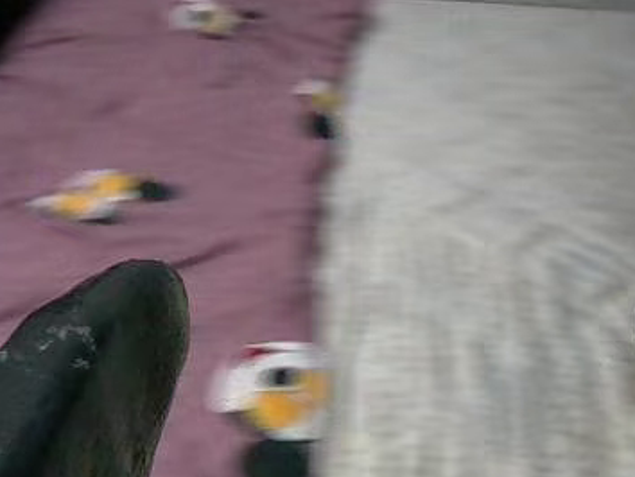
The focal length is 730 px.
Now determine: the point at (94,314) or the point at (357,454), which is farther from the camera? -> point at (357,454)
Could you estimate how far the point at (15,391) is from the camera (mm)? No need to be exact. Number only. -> 66
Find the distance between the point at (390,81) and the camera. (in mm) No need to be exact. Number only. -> 1011
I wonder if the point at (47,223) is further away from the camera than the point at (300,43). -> No.
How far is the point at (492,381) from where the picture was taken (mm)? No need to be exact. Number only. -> 554
